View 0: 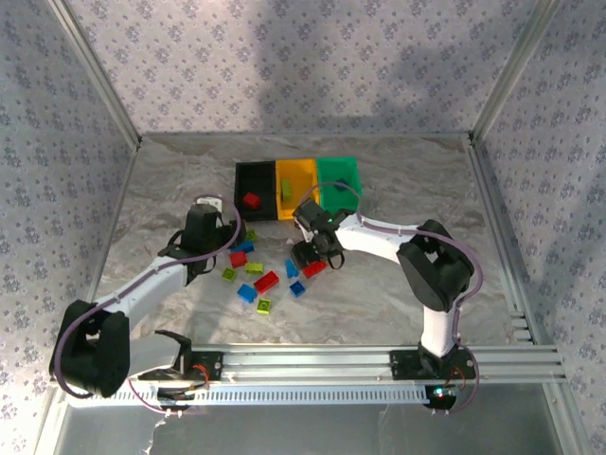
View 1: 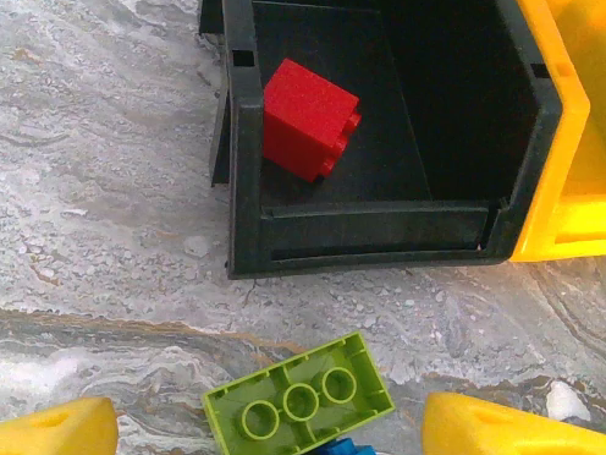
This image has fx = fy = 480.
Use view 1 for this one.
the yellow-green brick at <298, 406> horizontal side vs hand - Right.
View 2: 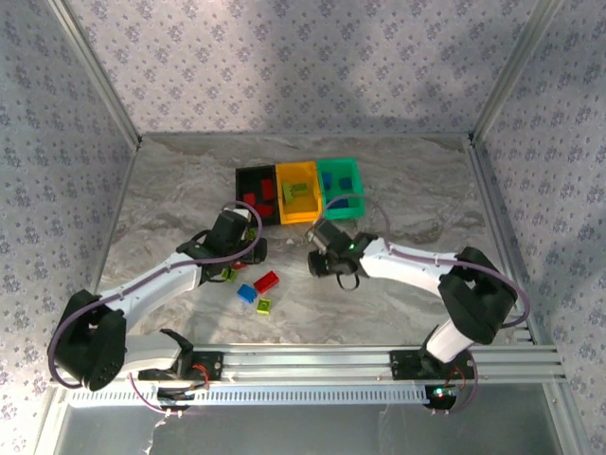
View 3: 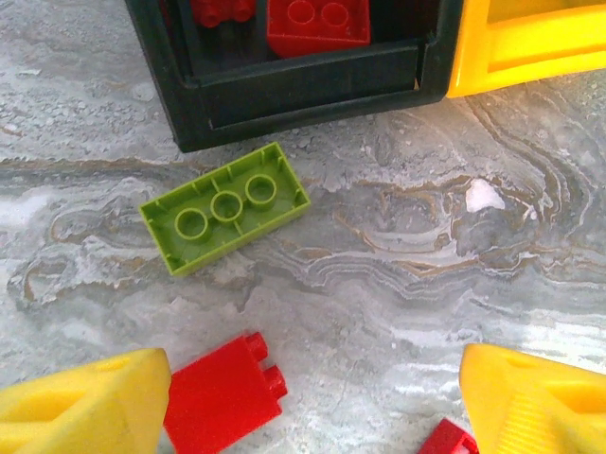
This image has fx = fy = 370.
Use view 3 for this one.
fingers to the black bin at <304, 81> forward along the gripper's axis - 9.2 cm.
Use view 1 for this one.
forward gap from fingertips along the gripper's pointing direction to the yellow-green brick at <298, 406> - 6.5 cm.
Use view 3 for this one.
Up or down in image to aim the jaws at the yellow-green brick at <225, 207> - Up.
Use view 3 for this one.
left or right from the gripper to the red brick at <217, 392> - Left.
